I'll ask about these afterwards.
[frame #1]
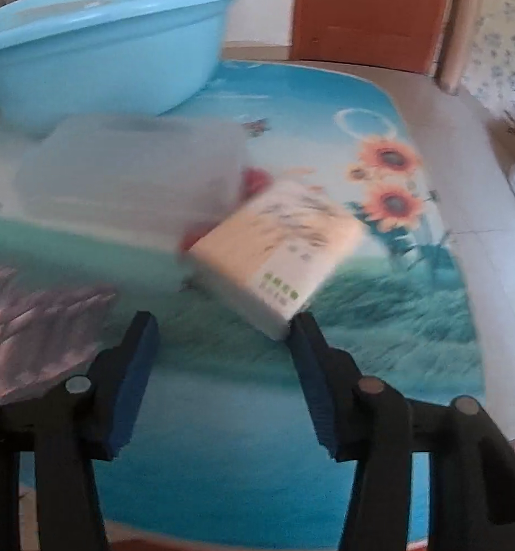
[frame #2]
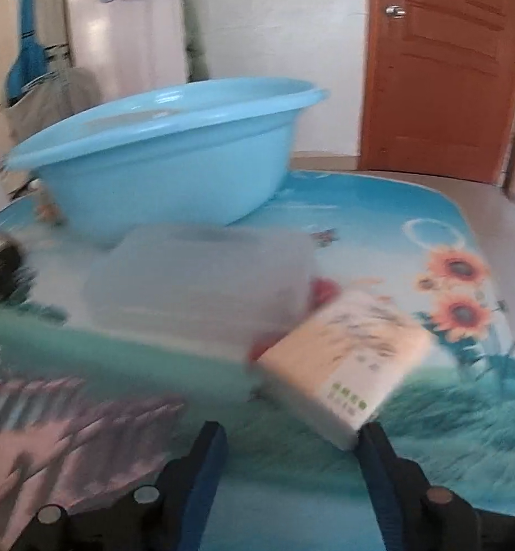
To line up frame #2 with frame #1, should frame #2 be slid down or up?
up
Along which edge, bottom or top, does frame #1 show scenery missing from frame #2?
bottom
